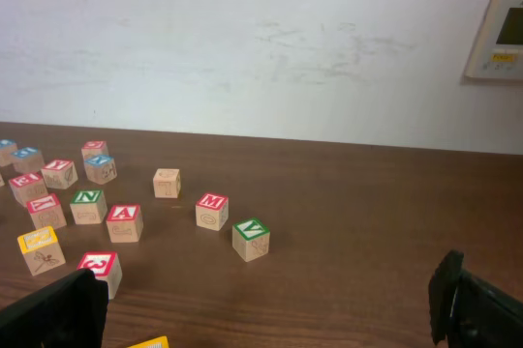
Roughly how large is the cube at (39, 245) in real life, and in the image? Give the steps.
Actual size ≈ 4.1 cm
Opposite edges: (34, 231), (48, 269)
Apparent size = √((48 - 34)² + (269 - 231)²) = 40 px
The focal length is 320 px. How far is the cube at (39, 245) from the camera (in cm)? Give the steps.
Distance = focal length · actual size / apparent size = 320 · 4.1 / 40 = 32.8 cm
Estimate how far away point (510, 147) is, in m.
0.625
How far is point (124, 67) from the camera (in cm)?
58.5
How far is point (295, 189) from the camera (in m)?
0.470
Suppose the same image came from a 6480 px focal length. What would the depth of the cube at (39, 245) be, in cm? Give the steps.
Distance = focal length · actual size / apparent size = 6480 · 4.1 / 40 = 664.2 cm
